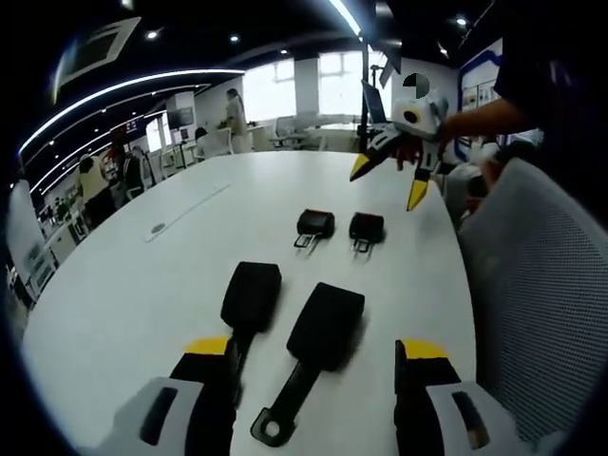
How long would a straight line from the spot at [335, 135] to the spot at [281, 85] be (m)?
about 2.99 metres
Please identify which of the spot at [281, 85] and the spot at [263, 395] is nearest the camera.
the spot at [263, 395]
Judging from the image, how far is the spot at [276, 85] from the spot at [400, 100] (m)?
about 4.90 metres
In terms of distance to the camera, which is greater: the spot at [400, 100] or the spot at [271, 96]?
the spot at [271, 96]
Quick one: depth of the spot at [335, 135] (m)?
about 2.05 metres
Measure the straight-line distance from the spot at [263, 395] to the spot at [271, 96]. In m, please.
about 5.21 metres
